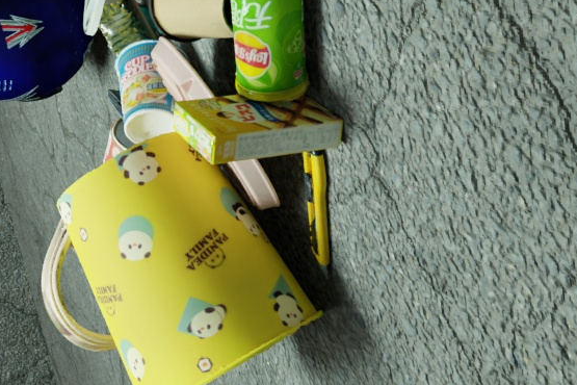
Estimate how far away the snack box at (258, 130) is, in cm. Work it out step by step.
Edge pixels: (180, 135), (339, 117)
Real size ≈ 15.2 cm
Size in the image = √((339 - 180)² + (135 - 117)²) = 160 px
Focal length ≈ 950 px
Depth = focal length · real size / size in the image = 950 · 15.2 / 160 = 90.2 cm
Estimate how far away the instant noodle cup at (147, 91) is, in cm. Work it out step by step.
Edge pixels: (138, 40), (150, 138)
Real size ≈ 12.3 cm
Size in the image = √((150 - 138)² + (138 - 40)²) = 99 px
Depth = focal length · real size / size in the image = 950 · 12.3 / 99 = 118.0 cm
